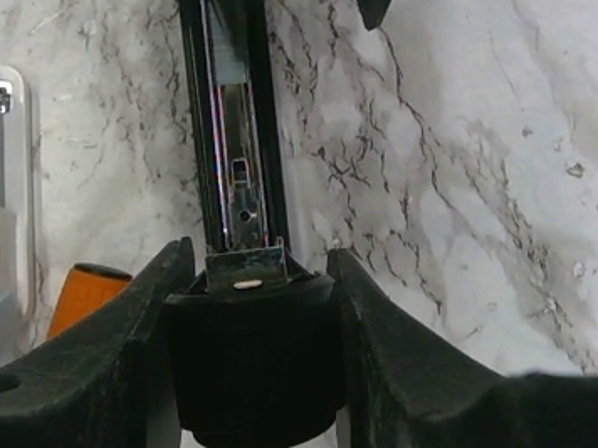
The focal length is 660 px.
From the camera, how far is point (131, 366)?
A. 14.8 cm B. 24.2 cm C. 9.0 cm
C

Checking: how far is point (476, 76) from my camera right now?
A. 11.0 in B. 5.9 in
A

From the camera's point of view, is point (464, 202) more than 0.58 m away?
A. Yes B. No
B

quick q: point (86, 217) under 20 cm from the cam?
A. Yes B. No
B

